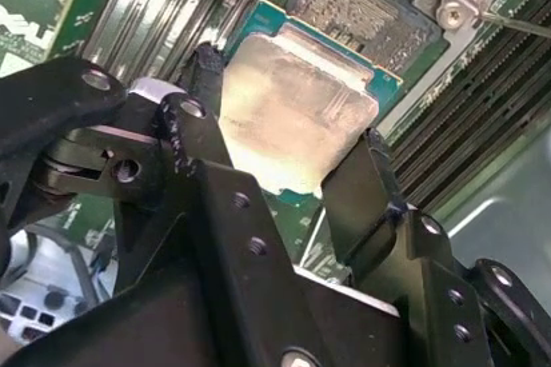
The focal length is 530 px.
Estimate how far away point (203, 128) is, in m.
0.108
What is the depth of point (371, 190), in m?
0.135
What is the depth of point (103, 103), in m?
0.100
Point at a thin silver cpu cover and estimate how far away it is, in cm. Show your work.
Position in the image: (296, 106)
Endpoints: (226, 73), (350, 149)
Apparent span = sqrt((350 - 226)^2 + (149 - 73)^2) = 145 px
True span ≈ 4.1 cm
Distance from the camera = focal length * true span / apparent span = 530 * 4.1 / 145 = 15.0 cm
